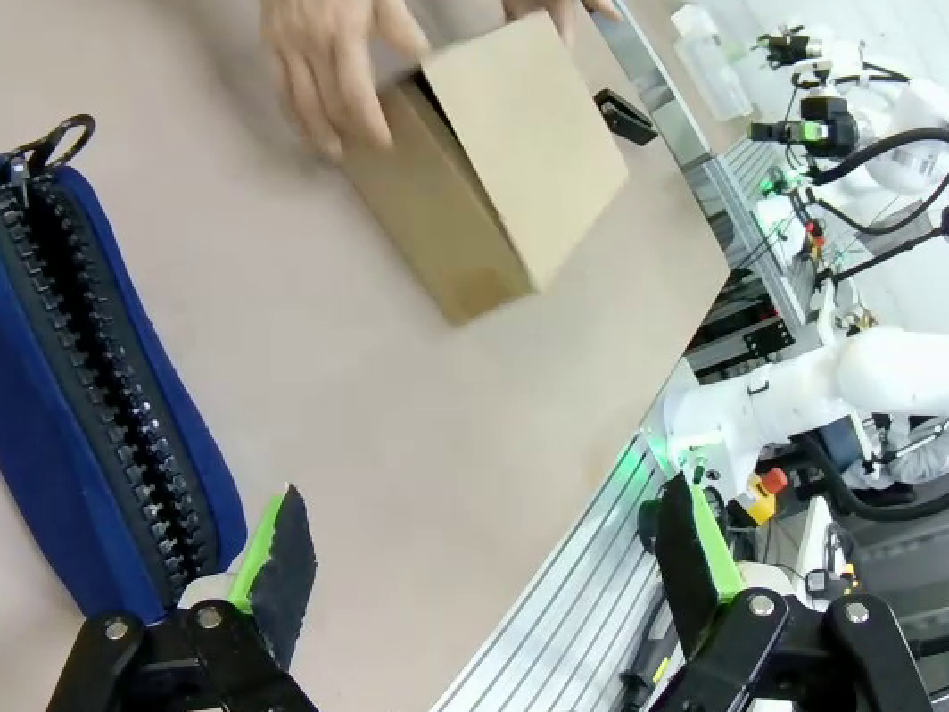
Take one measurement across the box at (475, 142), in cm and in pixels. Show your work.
Physical size ~ 17.7 cm
Opposite edges: (427, 59), (553, 277)
Size in pixels = sqrt((553 - 427)**2 + (277 - 59)**2) = 252 px
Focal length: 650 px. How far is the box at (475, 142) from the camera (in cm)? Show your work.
Depth = focal length * physical size / size in pixels = 650 * 17.7 / 252 = 45.7 cm
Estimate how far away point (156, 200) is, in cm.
36.8
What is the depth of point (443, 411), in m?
0.471
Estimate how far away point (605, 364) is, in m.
0.638
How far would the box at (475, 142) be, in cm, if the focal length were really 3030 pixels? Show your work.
Depth = focal length * physical size / size in pixels = 3030 * 17.7 / 252 = 212.8 cm
